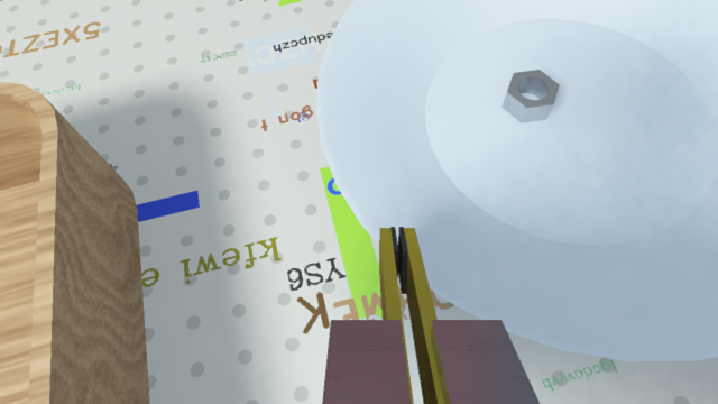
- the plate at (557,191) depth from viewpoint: 0.184 meters.
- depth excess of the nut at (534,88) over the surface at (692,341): 0.066 meters.
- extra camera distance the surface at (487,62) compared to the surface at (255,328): 0.048 meters.
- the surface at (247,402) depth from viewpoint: 0.158 meters.
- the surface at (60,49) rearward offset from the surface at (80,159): 0.085 meters.
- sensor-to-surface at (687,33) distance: 0.213 meters.
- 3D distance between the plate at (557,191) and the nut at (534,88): 0.049 meters.
